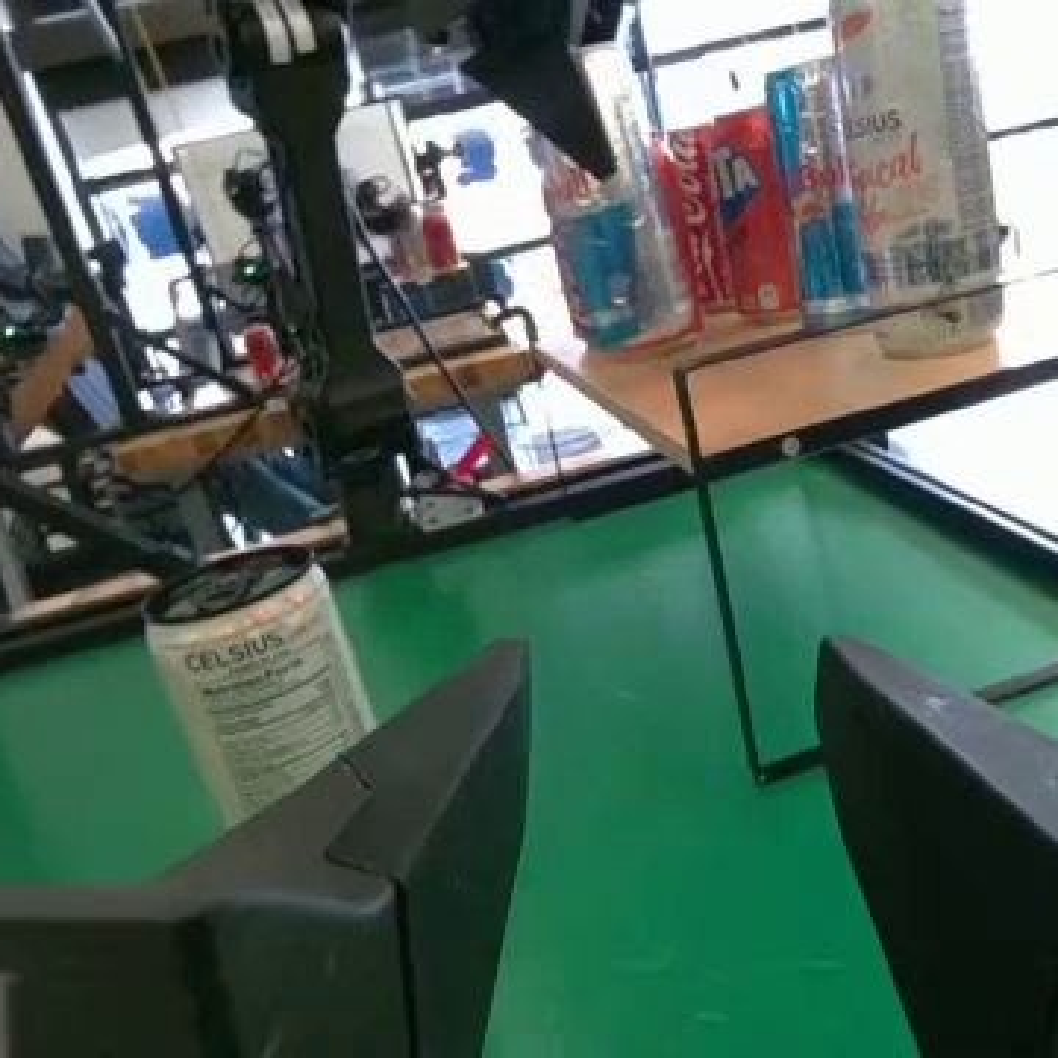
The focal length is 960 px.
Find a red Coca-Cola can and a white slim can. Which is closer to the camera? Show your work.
Red Coca-Cola can: at (686, 174), depth ≈ 55.9 cm
White slim can: at (909, 63), depth ≈ 39.1 cm
Comparison: 39.1 < 55.9
Answer: white slim can
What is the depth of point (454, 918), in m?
0.072
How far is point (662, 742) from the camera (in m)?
0.471
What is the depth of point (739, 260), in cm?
57.3
